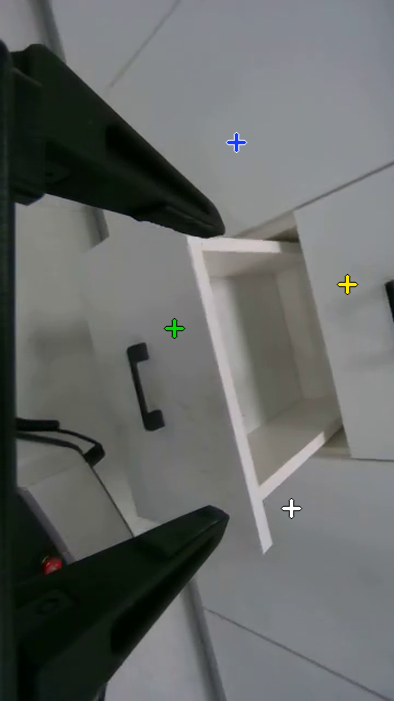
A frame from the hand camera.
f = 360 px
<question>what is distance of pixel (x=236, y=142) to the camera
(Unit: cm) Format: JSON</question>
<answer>{"answer_cm": 54.3}</answer>
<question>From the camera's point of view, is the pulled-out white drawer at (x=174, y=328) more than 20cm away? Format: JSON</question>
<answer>{"answer": true}</answer>
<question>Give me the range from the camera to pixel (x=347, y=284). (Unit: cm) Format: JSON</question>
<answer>{"answer_cm": 47.3}</answer>
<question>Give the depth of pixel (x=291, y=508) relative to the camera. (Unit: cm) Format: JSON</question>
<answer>{"answer_cm": 59.6}</answer>
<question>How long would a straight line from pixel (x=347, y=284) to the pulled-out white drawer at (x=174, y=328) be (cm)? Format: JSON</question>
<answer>{"answer_cm": 26.0}</answer>
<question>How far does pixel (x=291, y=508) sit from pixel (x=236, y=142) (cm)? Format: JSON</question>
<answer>{"answer_cm": 60.0}</answer>
